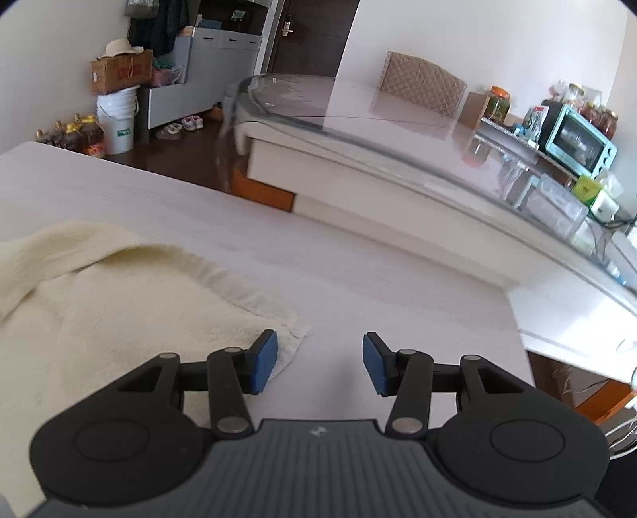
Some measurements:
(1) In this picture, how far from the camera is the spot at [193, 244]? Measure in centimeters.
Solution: About 22.0 cm.
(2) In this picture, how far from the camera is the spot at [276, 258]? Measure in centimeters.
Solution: About 23.2 cm.
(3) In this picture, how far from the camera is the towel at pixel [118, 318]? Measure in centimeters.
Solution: About 13.2 cm.
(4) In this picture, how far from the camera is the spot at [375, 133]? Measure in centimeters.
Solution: About 25.6 cm.
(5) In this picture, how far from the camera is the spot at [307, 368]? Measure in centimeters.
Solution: About 16.4 cm.
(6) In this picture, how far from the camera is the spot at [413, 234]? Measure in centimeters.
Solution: About 25.9 cm.
